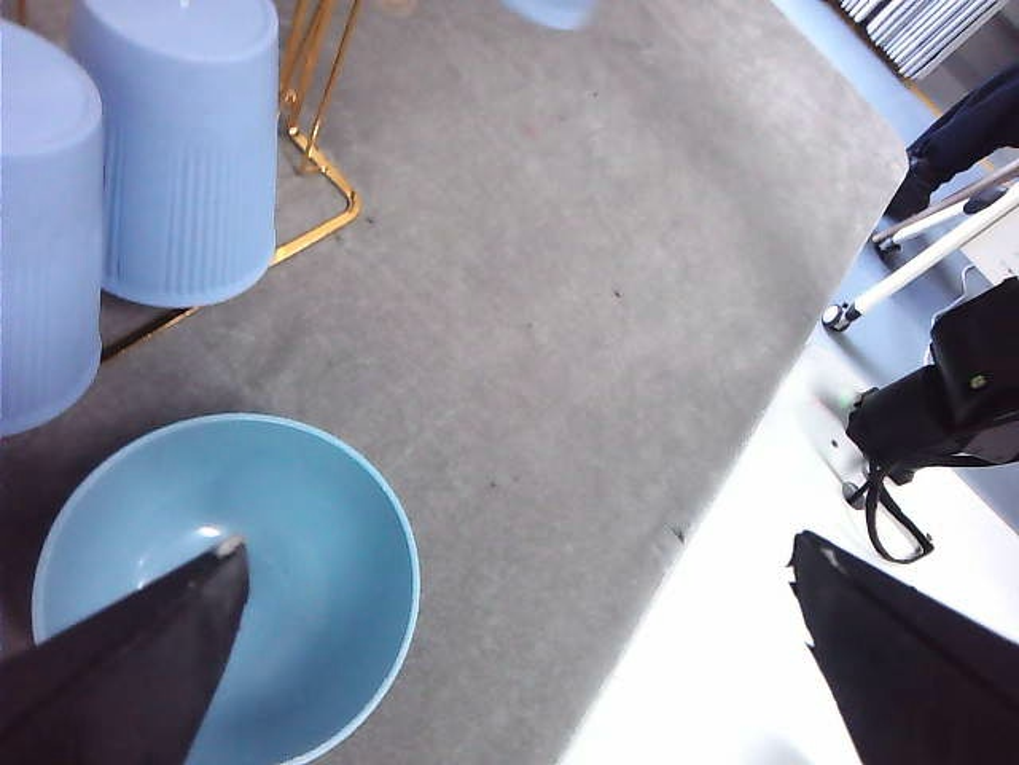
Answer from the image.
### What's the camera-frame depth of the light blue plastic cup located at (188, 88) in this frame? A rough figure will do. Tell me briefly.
Close to 22 centimeters.

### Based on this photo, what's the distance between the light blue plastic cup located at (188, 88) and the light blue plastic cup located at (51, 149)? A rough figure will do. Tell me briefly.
~5 centimeters

